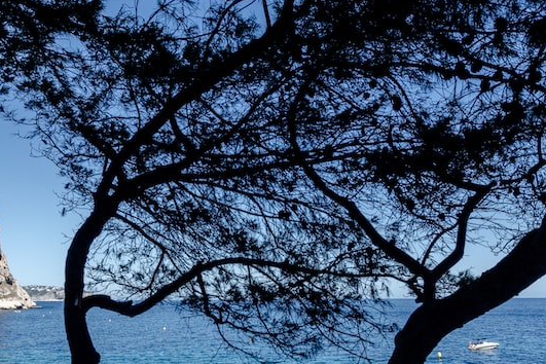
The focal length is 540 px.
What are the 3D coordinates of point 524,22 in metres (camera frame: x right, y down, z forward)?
(1.83, -1.13, 4.17)

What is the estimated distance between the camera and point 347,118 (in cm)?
459

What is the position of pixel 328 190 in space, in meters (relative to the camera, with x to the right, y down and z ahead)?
(0.48, 0.10, 4.73)

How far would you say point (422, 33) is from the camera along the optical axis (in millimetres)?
4320

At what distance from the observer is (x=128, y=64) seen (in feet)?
16.1

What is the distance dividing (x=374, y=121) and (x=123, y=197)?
2.40m

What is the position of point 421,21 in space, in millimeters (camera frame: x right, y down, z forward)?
(1101, -1173, 4255)

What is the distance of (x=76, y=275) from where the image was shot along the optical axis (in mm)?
5097

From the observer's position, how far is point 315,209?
16.2 ft

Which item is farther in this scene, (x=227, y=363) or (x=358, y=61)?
(x=227, y=363)

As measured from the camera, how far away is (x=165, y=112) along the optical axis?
485 cm

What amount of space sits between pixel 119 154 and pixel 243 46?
4.88 ft

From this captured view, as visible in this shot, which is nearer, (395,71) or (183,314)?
(395,71)

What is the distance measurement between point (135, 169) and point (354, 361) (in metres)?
2.81

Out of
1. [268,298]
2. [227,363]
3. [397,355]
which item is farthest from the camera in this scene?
[227,363]

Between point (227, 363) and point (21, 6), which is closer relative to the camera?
point (21, 6)

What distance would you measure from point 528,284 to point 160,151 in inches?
131

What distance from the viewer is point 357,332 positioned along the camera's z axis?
4.73 meters

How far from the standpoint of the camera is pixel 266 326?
499 centimetres

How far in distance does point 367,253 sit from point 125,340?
45530 millimetres

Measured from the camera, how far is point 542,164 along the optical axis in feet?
14.7

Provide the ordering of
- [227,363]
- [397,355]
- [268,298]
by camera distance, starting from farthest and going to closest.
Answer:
[227,363], [268,298], [397,355]

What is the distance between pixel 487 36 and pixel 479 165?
99cm
